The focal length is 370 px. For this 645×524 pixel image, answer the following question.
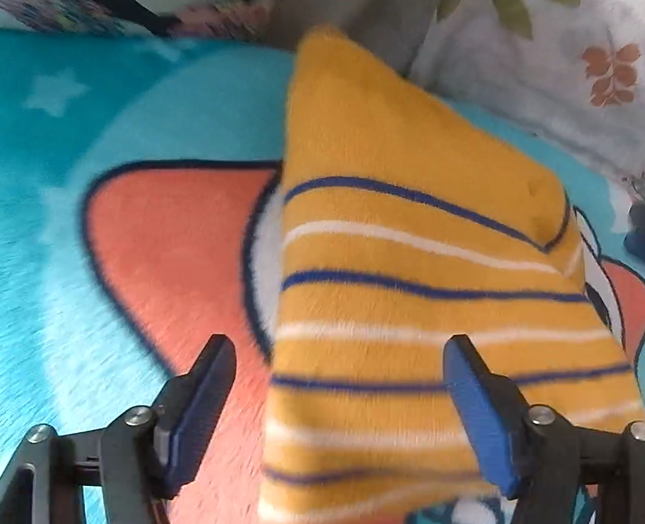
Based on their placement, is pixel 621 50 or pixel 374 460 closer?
pixel 374 460

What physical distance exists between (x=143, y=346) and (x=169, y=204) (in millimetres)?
85

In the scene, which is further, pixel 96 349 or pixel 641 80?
pixel 641 80

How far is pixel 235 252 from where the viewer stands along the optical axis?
21.2cm

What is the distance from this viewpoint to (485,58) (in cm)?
25.0

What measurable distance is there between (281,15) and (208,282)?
9.70 inches

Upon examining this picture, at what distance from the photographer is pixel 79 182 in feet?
0.645

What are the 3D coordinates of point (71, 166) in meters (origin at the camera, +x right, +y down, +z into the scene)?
(-0.166, -0.060, 0.198)

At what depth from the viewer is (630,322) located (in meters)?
0.302

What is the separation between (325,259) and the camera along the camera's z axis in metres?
0.166

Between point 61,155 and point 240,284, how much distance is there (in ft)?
0.506

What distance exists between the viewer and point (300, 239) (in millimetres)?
173

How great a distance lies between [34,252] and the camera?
0.572ft

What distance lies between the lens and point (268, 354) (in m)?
0.197

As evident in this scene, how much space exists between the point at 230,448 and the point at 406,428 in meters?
0.090

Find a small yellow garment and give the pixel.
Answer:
(405, 297)

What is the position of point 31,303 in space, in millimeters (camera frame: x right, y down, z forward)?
(-167, 26, 165)
